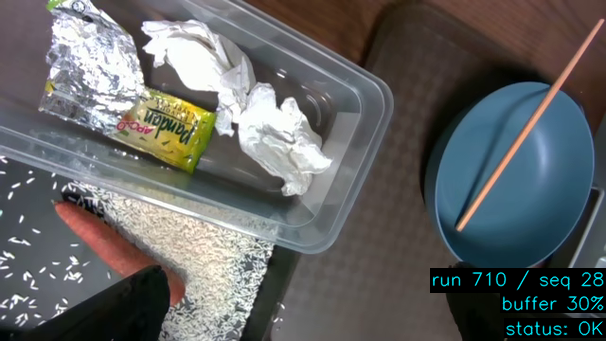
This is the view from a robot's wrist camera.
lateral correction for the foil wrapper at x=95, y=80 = 16cm left
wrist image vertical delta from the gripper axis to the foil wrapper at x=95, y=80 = 3cm up
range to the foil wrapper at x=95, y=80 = 24cm
